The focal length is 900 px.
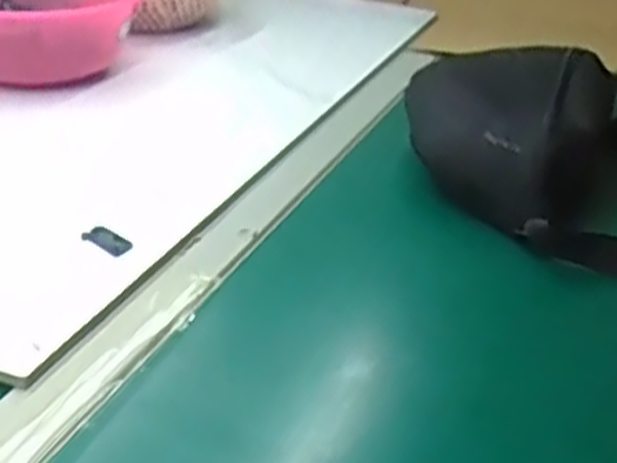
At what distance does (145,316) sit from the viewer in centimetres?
49.0

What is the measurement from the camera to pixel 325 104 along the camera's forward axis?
0.734 metres

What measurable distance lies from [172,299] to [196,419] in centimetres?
9.9

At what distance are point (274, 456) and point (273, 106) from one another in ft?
1.347

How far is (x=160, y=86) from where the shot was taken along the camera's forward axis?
0.817 metres

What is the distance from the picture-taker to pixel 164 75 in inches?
32.86

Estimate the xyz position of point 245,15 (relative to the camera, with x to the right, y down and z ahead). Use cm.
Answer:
(-6.8, -23.5, 97.0)

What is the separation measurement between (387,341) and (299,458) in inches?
5.82

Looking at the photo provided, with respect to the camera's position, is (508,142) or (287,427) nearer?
(287,427)

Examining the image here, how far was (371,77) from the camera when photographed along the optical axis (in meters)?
0.780

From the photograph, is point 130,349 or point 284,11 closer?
point 130,349

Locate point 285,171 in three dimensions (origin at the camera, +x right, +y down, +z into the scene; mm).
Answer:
(-16, -42, 631)

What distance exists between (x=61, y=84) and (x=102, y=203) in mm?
163

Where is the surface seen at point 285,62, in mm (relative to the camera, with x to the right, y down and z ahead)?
(-22, -162, 857)

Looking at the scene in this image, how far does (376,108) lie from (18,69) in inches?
11.71

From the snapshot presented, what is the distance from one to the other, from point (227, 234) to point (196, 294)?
72 mm

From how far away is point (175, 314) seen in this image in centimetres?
49.2

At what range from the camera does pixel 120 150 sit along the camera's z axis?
733 mm

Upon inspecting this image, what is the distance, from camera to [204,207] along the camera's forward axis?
0.618 m

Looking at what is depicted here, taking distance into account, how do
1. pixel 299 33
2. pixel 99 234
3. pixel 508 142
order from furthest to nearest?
pixel 299 33
pixel 508 142
pixel 99 234

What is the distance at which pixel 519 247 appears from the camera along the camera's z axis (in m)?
0.576

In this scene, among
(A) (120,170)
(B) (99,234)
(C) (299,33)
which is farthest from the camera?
(C) (299,33)

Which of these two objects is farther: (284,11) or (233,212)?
(284,11)
